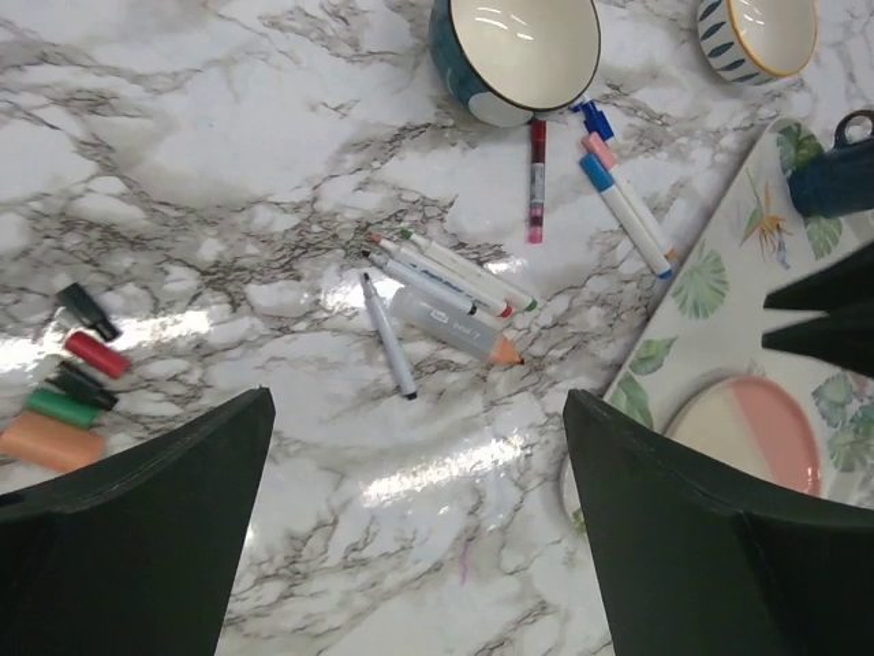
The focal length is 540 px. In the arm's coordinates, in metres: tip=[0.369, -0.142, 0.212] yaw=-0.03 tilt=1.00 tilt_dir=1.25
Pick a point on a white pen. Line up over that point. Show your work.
White pen: at (399, 361)
Spot straight below the gripper: (299, 383)
Gap right in the image: about 0.064 m
Gap up in the image: about 0.013 m
Image right, in the arm's axes = (cos(yaw), sin(yaw)) = (cos(-0.03), sin(-0.03)) = (1.000, -0.030)
Image up, in the arm's axes = (-sin(yaw), cos(yaw)) = (0.030, 1.000)
Move = gap right * image right + gap up * image up = 0.064 * (1.000, -0.030) + 0.013 * (0.030, 1.000) = (0.064, 0.011) m
Target = tip + move = (0.369, -0.142) + (0.064, 0.011) = (0.433, -0.131) m
Distance to move = sqrt(0.064^2 + 0.011^2) = 0.065 m
Lined up before the move (within 0.02 m)? 0.065 >= 0.02, so no
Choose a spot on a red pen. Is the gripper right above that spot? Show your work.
Red pen: at (533, 239)
Spot straight below the gripper: (299, 383)
Gap right in the image: about 0.168 m
Gap up in the image: about 0.103 m
Image right, in the arm's axes = (cos(yaw), sin(yaw)) = (cos(-0.03), sin(-0.03)) = (1.000, -0.030)
Image up, in the arm's axes = (-sin(yaw), cos(yaw)) = (0.030, 1.000)
Move = gap right * image right + gap up * image up = 0.168 * (1.000, -0.030) + 0.103 * (0.030, 1.000) = (0.171, 0.098) m
Target = tip + move = (0.369, -0.142) + (0.171, 0.098) = (0.540, -0.044) m
Distance to move = sqrt(0.171^2 + 0.098^2) = 0.197 m
Lined up (within 0.02 m)? 0.197 >= 0.02, so no
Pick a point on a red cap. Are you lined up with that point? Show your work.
Red cap: at (79, 345)
Spot straight below the gripper: (299, 383)
Gap right in the image: about -0.114 m
Gap up in the image: about 0.022 m
Image right, in the arm's axes = (cos(yaw), sin(yaw)) = (cos(-0.03), sin(-0.03)) = (1.000, -0.030)
Image up, in the arm's axes = (-sin(yaw), cos(yaw)) = (0.030, 1.000)
Move = gap right * image right + gap up * image up = -0.114 * (1.000, -0.030) + 0.022 * (0.030, 1.000) = (-0.113, 0.025) m
Target = tip + move = (0.369, -0.142) + (-0.113, 0.025) = (0.256, -0.117) m
Distance to move = sqrt((-0.113)^2 + 0.025^2) = 0.116 m
Lined up (within 0.02 m)? 0.116 >= 0.02, so no
